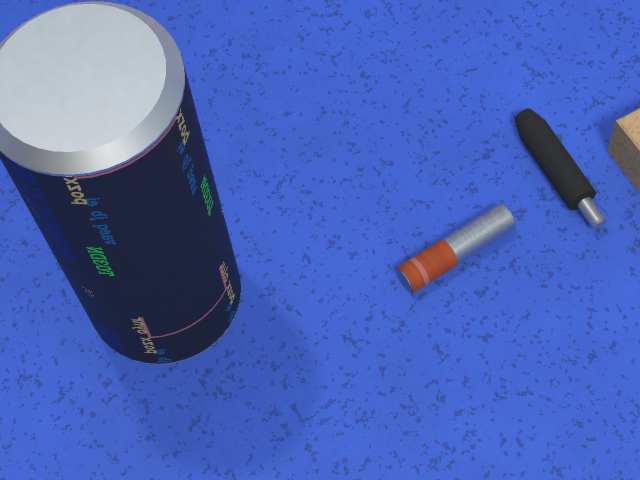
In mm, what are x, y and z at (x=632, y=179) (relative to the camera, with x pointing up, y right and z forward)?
(21, 111, 434)

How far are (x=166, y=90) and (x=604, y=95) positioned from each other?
208mm

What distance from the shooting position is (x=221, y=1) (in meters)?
0.485

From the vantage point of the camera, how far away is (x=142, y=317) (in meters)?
0.376

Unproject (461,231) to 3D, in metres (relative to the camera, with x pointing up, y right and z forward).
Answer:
(0.003, 0.049, 0.420)

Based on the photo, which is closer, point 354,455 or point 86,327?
point 354,455

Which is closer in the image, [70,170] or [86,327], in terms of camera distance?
[70,170]

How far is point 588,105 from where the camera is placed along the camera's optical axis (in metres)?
0.453

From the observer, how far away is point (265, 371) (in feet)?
1.350

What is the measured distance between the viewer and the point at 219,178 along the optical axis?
0.447 m

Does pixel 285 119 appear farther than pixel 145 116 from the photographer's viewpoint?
Yes

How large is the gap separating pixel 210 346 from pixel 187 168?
0.334ft

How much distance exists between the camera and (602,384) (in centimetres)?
40.3

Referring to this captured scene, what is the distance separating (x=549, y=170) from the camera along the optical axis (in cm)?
43.1

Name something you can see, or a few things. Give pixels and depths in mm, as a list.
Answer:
- battery (455, 248): 417 mm
- can (119, 177): 304 mm

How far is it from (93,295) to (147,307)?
1.6cm

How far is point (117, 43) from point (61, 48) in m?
0.014

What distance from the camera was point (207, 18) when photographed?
0.481 meters
